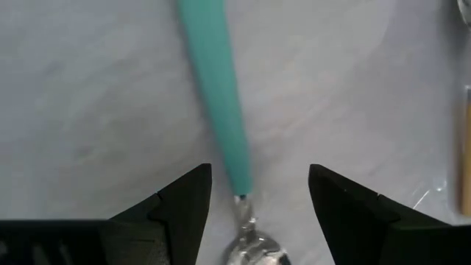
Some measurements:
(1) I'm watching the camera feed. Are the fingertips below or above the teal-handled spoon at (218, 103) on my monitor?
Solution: below
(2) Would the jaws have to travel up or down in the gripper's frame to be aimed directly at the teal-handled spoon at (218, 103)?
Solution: up
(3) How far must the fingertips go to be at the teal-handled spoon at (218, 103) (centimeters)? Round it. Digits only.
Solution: 4
